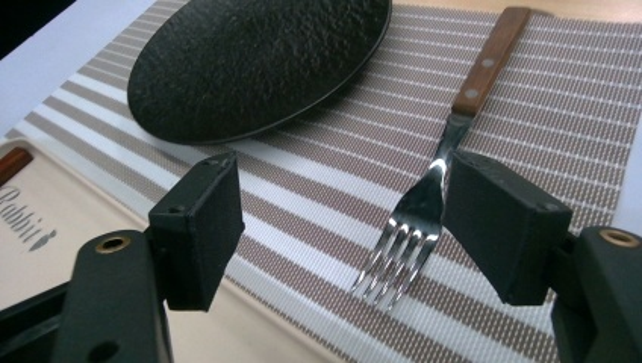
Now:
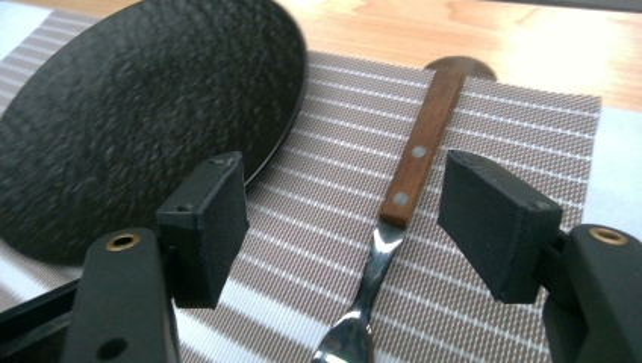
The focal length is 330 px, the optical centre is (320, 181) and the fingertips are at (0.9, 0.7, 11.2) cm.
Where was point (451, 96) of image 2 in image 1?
[518, 25]
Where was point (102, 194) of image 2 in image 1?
[216, 105]
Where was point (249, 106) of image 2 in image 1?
[338, 40]
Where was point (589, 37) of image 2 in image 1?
out of view
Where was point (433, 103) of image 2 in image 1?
[501, 30]
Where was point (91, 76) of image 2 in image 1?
[205, 27]
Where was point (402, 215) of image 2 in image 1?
[473, 104]
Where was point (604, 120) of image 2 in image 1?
out of view
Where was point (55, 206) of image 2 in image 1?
[181, 112]
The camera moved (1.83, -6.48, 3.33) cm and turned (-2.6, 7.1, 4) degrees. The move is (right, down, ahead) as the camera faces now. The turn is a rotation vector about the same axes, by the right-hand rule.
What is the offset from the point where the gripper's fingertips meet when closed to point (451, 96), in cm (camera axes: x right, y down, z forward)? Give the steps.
In image 1: (518, 25)
Lens distortion: small
Without the rotation = (518, 25) rotated by (2.6, -7.1, -4) degrees = (459, 5)
Parallax in y = 5 - 96 = -91 px
Pixels from centre = 5 - 181 = -176 px
Depth = (focal length × move down - pixels from centre × move ahead) / parallax = (330 × (-6.48) - (-176) × 3.33) / (-91) = (-2138.4 - (-586.08)) / (-91) = -1552.32 / (-91) = 17.1 cm
Right of the camera = (x - centre x) × depth / focal length = (451 - 320) × 17.1 / 330 = 6.8 cm
Down from the camera = (y - centre y) × depth / focal length = (96 - 181) × 17.1 / 330 = -4.4 cm
From the fingertips = (right, down, depth) - fingertips = (6.8, -4.4, 17.1) - (0.9, 0.7, 11.2) = (5.9, -5.1, 5.9) cm
Would the fingertips close on that exact spot? no
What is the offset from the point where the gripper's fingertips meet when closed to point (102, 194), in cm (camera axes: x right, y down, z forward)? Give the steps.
In image 1: (216, 105)
Lens distortion: small
Without the rotation = (216, 105) rotated by (2.6, -7.1, -4) degrees = (161, 94)
Parallax in y = 94 - 194 = -100 px
Pixels from centre = 94 - 181 = -87 px
Depth = (focal length × move down - pixels from centre × move ahead) / parallax = (330 × (-6.48) - (-87) × 3.33) / (-100) = (-2138.4 - (-289.71)) / (-100) = -1848.69 / (-100) = 18.5 cm
Right of the camera = (x - centre x) × depth / focal length = (102 - 320) × 18.5 / 330 = -12.2 cm
Down from the camera = (y - centre y) × depth / focal length = (194 - 181) × 18.5 / 330 = 0.7 cm
From the fingertips = (right, down, depth) - fingertips = (-12.2, 0.7, 18.5) - (0.9, 0.7, 11.2) = (-13.1, 0.0, 7.3) cm
Would the fingertips close on that exact spot? no
